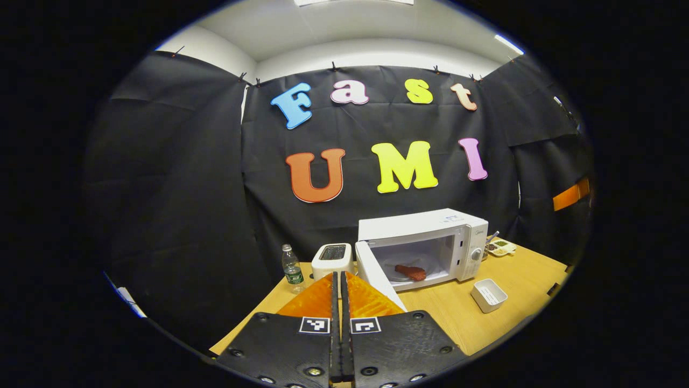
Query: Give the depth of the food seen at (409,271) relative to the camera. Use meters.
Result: 0.480 m
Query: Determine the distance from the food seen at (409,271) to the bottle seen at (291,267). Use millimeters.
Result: 379 mm
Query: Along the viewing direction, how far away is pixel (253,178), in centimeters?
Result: 79.3 cm
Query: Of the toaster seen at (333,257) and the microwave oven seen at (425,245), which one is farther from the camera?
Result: The microwave oven
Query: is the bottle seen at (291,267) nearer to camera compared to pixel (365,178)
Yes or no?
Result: Yes
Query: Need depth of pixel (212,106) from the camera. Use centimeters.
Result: 56.0 cm
